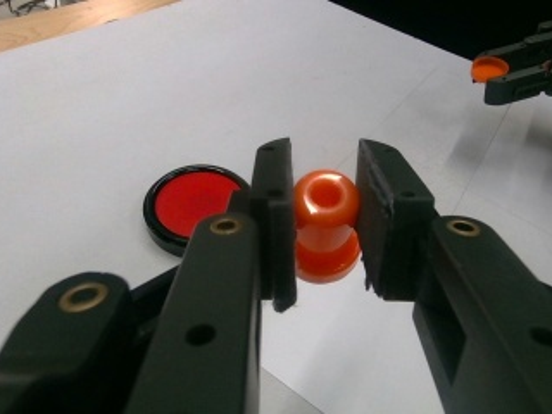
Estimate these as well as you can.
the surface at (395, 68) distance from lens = 41.6cm
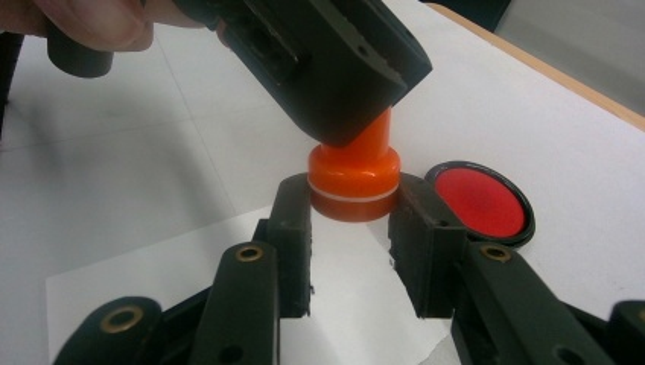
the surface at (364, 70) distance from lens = 6.5cm
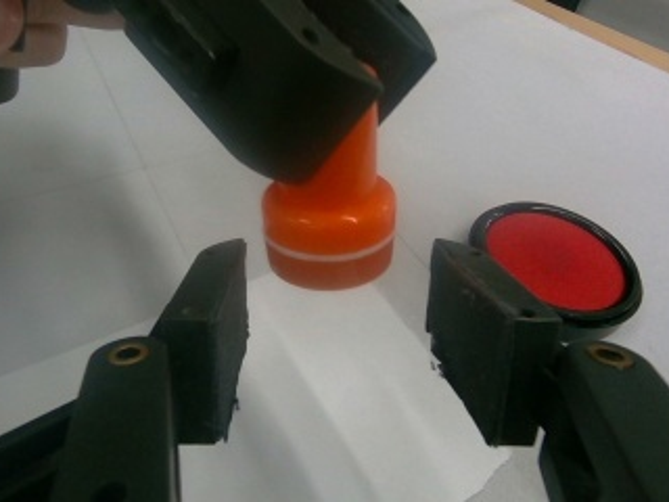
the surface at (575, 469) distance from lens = 6.8cm
